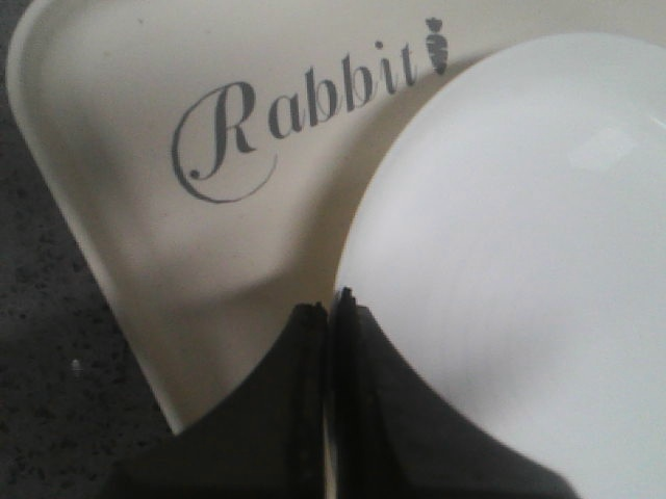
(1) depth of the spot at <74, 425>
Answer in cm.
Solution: 12.5
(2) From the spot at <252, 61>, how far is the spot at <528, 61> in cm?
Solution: 9.1
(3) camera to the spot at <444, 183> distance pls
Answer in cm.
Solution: 17.0
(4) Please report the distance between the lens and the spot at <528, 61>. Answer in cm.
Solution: 17.1
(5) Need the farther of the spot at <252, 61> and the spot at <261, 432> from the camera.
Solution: spot at <252, 61>
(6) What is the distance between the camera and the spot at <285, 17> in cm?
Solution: 15.9
